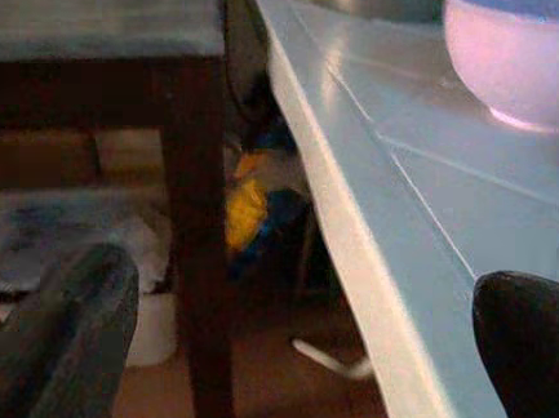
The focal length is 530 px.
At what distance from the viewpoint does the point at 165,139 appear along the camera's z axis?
0.519 m

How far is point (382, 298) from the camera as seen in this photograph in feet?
0.613

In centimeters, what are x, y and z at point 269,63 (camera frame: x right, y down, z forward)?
(-0.9, -13.1, 48.5)

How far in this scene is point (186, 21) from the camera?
1.588 ft

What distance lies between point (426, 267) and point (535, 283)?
10.6 centimetres

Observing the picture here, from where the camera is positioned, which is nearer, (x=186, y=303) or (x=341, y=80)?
(x=341, y=80)

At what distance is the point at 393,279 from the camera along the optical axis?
0.620 feet

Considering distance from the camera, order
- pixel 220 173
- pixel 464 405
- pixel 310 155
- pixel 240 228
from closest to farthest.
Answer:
pixel 464 405, pixel 310 155, pixel 220 173, pixel 240 228

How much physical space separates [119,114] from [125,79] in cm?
4.1

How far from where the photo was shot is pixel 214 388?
0.766 m

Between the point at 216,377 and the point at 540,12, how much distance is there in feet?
1.992

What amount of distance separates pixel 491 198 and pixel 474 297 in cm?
15.0

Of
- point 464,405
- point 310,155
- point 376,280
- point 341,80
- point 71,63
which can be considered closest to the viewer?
point 464,405

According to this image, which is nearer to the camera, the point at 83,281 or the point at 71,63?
the point at 83,281

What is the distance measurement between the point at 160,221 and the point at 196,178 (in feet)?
1.512

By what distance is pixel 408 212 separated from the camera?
226 mm

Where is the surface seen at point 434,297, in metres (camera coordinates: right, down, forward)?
(0.054, 0.031, 0.181)

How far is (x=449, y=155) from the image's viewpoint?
0.273 m

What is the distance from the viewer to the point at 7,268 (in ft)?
2.869

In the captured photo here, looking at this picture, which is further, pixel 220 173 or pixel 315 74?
pixel 220 173

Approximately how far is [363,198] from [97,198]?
0.872m

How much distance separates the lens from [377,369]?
18.5cm

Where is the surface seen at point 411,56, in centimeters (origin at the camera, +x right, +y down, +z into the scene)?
(10.3, -11.9, 42.1)
